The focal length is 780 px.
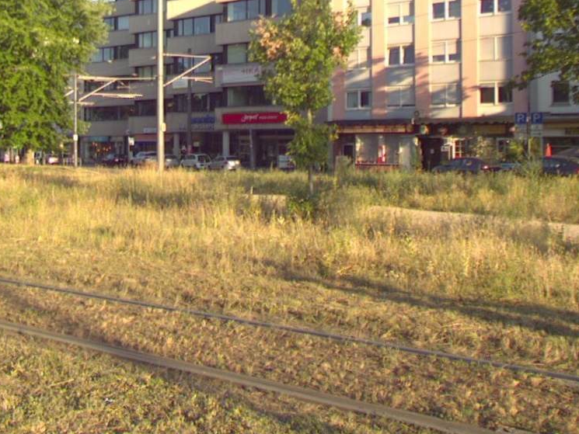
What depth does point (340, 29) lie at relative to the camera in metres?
15.6

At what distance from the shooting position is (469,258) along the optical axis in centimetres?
1016

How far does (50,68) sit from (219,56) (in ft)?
84.4

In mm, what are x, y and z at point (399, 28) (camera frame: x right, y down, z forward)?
(7754, -13227, 57017)

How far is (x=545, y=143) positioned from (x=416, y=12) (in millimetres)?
12200

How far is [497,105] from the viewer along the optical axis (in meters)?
54.2

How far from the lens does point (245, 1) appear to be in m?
70.6

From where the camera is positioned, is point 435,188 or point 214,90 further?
point 214,90

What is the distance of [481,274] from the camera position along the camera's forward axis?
10.1 metres

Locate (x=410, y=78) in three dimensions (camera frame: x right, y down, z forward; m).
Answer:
(8.41, -9.60, 56.97)

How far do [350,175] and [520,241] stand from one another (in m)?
13.8

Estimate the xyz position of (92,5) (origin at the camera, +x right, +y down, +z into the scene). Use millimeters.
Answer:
(-15429, -16238, 58892)

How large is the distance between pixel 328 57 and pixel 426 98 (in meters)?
41.4

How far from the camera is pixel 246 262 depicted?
11.1 m

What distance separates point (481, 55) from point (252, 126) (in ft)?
74.4

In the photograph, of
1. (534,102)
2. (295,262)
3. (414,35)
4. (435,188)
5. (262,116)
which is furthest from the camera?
(262,116)

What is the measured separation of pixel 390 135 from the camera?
5789cm

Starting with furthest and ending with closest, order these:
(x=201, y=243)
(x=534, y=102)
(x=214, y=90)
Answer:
1. (x=214, y=90)
2. (x=534, y=102)
3. (x=201, y=243)

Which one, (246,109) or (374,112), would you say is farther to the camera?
(246,109)

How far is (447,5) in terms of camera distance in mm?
55461

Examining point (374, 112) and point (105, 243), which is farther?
point (374, 112)

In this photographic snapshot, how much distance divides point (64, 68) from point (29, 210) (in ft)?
141

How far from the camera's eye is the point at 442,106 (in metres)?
56.1
